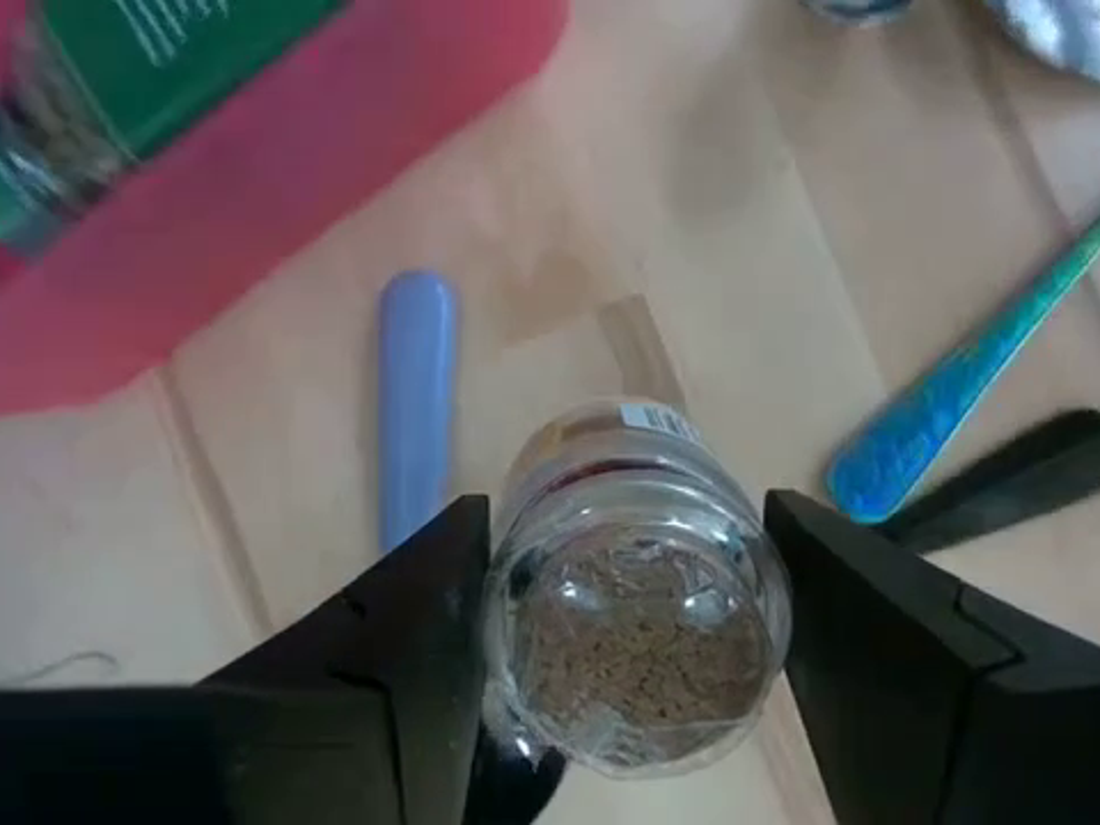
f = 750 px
Operator: From this photo, how wide is the jar near [638, 583]?
1) 121 mm
2) 19 mm
3) 35 mm
4) 65 mm
Robot: 3)
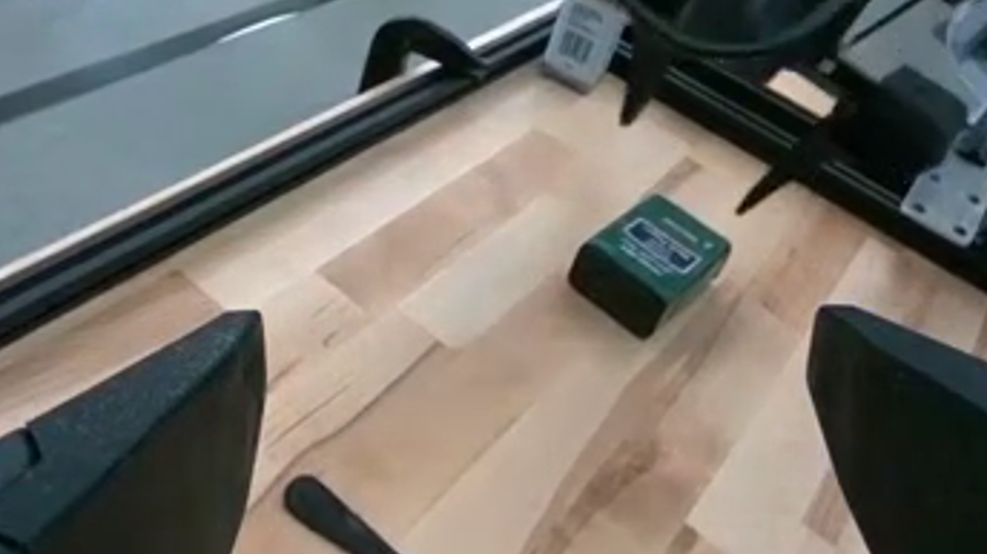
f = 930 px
Operator: From this photo, how wide is the small green box?
1) 60 mm
2) 31 mm
3) 116 mm
Robot: 1)
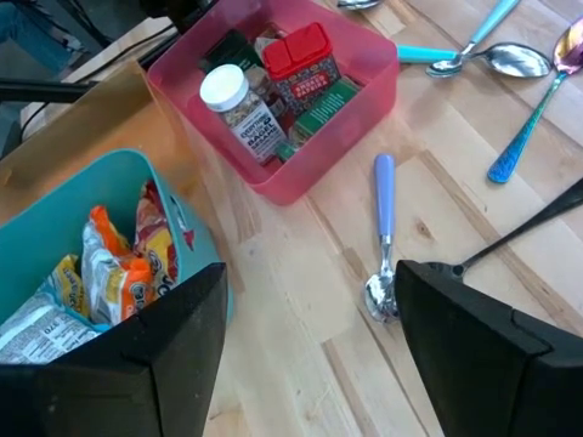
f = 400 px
Operator: From this photo, how wide is the white-capped jar?
1) 38 mm
2) 25 mm
Robot: 1)
